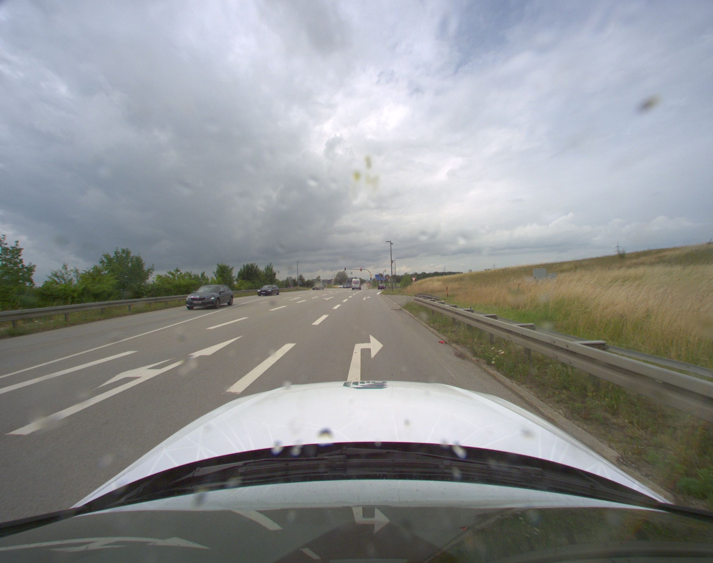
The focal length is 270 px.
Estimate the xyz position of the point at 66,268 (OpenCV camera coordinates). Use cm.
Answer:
(-2043, -74, 1846)

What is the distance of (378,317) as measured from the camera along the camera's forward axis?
12.1 meters

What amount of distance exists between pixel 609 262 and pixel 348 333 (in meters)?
43.8

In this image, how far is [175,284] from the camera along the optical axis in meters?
27.6

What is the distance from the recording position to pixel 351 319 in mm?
11519

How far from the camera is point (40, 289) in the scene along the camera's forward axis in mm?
15182

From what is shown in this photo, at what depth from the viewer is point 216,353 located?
20.0ft

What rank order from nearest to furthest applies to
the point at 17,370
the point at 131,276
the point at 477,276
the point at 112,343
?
the point at 17,370
the point at 112,343
the point at 131,276
the point at 477,276

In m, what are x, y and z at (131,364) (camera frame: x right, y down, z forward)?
(-4.62, 1.67, 5.35)

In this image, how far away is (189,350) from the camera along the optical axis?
21.3ft

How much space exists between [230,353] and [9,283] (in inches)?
720

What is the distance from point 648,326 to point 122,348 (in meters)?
11.2

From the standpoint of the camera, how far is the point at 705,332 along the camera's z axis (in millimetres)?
4905

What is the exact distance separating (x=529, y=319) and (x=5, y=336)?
627 inches

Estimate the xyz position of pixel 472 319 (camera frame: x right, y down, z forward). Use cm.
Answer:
(250, 88, 602)

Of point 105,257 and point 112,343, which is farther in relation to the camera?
point 105,257

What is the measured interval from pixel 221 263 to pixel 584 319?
4457 cm

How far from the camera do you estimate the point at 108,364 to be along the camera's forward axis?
17.4ft

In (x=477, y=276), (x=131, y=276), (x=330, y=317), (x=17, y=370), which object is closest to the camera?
(x=17, y=370)

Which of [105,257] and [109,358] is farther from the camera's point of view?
[105,257]

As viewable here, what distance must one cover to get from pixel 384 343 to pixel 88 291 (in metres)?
21.3

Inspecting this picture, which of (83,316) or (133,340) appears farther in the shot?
(83,316)

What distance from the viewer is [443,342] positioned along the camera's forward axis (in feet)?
21.9
